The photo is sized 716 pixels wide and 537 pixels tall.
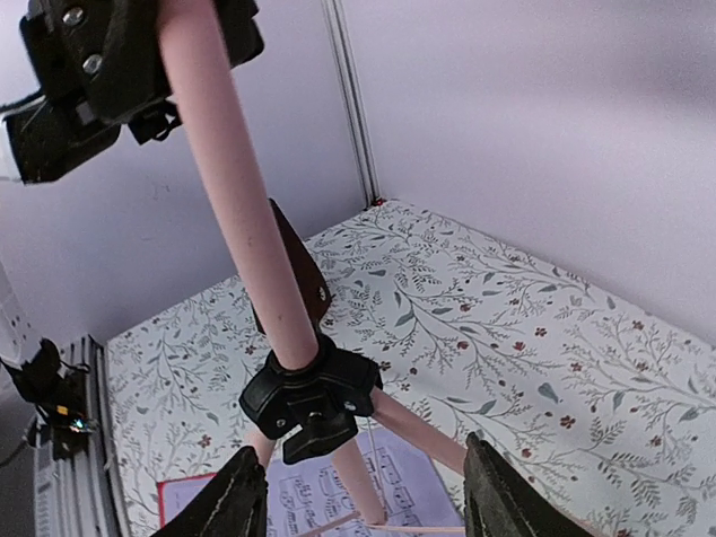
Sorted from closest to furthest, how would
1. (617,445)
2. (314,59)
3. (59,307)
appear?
(617,445), (59,307), (314,59)

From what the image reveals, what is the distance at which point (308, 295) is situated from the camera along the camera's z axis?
557 mm

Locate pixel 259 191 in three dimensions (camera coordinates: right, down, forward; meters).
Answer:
(-0.031, -0.024, 0.117)

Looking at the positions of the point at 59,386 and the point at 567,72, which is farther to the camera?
the point at 59,386

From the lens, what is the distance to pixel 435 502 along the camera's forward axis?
12.51 inches

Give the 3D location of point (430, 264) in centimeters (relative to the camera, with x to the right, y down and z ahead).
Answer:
(12.4, -0.7, 64.9)

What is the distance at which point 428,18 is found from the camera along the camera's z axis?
54.5 cm

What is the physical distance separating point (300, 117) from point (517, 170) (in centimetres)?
46.7

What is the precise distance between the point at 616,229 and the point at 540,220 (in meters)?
0.14

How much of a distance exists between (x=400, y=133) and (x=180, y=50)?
72.3 centimetres

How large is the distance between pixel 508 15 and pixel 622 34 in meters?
0.17

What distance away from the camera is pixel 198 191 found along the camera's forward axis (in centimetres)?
71.5

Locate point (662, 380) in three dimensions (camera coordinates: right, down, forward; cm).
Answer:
(36.6, 13.6, 34.9)

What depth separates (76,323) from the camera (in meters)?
0.65

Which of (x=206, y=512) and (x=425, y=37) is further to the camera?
(x=425, y=37)

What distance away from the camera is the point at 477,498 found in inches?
3.25

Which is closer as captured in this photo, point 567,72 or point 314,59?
point 567,72

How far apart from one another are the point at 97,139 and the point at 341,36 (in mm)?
676

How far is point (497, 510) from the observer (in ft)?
0.23

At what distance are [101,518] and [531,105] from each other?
2.623ft

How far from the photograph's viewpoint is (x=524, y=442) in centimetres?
34.8

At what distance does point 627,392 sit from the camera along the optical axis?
0.36 metres

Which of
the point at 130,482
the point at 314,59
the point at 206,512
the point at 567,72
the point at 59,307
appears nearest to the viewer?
the point at 206,512
